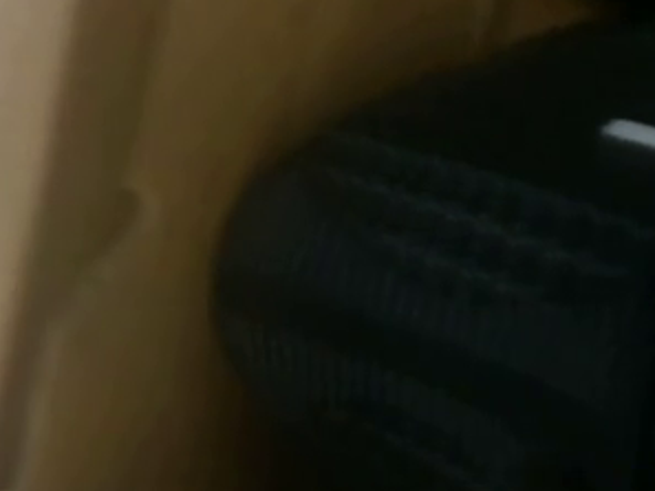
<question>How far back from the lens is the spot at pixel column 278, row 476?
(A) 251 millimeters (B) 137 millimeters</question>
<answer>A</answer>
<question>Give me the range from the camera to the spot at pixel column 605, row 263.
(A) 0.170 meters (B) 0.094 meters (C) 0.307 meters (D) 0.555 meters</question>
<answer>A</answer>
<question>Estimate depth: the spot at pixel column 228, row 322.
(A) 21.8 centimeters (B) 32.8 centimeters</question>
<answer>A</answer>
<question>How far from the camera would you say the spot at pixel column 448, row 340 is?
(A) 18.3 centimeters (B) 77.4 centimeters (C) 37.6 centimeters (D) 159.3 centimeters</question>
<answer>A</answer>
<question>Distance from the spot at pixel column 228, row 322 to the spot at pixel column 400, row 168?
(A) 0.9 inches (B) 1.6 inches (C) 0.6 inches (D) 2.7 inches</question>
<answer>B</answer>
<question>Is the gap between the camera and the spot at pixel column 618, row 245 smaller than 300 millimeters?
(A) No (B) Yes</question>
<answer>B</answer>
